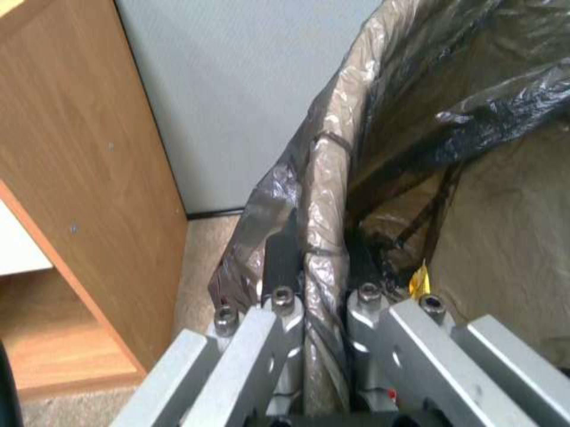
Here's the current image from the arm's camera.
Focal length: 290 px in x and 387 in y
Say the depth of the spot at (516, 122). Around 16 cm.
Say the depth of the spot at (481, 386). Around 6 cm.
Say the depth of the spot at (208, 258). Around 65 cm.
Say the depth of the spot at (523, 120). Around 16 cm.
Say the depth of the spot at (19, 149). Around 28 cm.
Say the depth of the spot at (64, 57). Around 34 cm.
